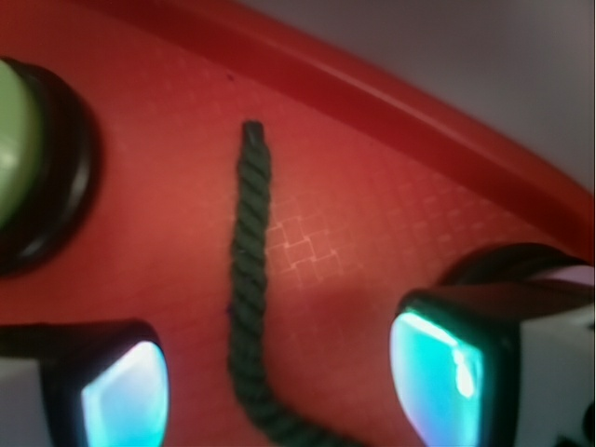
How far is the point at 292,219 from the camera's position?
0.408 ft

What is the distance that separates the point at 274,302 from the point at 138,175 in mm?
74

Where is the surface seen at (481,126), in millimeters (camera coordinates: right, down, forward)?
(87, -45, 129)

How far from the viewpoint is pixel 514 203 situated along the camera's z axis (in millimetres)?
129

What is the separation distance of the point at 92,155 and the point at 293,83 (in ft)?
0.284

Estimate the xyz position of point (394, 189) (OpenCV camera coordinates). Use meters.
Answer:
(0.047, -0.016, 0.130)

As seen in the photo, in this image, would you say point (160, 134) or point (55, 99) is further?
point (160, 134)

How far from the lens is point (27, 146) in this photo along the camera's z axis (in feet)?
0.300

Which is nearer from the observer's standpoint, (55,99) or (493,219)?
(55,99)

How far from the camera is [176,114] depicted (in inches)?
4.99

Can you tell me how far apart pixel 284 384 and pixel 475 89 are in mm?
153

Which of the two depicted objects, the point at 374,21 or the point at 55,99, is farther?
the point at 374,21

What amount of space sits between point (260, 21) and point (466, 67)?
0.319 feet

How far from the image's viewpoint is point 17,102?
9.1cm

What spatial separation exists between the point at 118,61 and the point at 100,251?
0.269 feet

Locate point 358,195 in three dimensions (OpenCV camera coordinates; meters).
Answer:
(0.032, -0.014, 0.128)

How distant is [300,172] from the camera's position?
0.127 meters

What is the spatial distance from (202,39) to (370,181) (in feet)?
0.306

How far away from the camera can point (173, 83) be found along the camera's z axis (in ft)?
0.420

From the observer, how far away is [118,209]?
12.0cm

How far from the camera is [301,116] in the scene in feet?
0.428
